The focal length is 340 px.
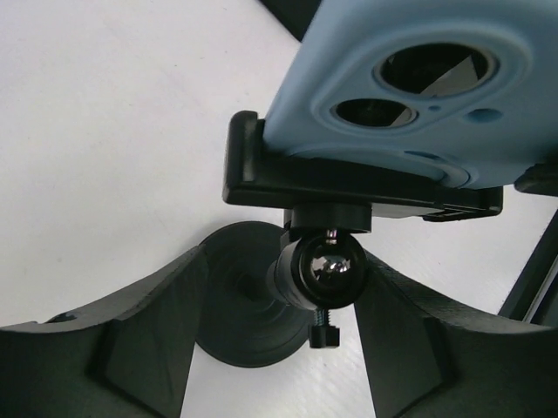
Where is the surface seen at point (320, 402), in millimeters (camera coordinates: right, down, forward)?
(31, 146, 263)

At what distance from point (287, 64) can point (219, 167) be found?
5.23 inches

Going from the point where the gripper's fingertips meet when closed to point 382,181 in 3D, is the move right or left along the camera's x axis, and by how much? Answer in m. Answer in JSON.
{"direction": "right", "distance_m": 0.030}

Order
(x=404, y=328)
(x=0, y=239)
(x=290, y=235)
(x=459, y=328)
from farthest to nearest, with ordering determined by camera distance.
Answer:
(x=0, y=239)
(x=290, y=235)
(x=404, y=328)
(x=459, y=328)

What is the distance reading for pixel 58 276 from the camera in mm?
247

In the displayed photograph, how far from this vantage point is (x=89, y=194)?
0.876 feet

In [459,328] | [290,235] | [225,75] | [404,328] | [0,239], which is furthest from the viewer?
[225,75]

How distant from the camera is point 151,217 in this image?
0.273 meters

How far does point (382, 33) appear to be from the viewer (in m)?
0.042

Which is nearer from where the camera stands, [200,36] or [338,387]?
[338,387]

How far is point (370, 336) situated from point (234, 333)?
15.7cm

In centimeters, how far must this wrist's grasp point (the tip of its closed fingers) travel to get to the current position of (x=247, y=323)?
12.5

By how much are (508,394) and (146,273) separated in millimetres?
252

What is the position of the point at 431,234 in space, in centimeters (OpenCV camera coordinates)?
(14.2, 1.9, 32.3)

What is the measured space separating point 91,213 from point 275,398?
0.655 feet

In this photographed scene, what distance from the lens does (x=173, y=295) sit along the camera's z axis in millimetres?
104

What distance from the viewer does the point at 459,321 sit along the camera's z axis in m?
0.070

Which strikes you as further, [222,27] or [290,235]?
[222,27]

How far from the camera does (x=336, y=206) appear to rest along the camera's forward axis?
0.103m

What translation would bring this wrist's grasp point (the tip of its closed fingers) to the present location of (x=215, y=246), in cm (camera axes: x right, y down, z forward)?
(-4.8, 0.8, 11.2)

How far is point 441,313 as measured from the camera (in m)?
0.078

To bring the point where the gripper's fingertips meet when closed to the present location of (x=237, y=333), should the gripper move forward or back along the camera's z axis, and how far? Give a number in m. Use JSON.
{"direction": "forward", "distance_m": 0.102}

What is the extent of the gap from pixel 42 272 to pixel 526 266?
1.404 feet

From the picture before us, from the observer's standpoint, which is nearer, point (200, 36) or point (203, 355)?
point (203, 355)

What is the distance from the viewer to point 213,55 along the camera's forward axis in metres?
0.324

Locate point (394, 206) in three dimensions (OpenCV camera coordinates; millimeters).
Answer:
(35, -2, 106)

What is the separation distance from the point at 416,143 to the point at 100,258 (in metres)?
0.252
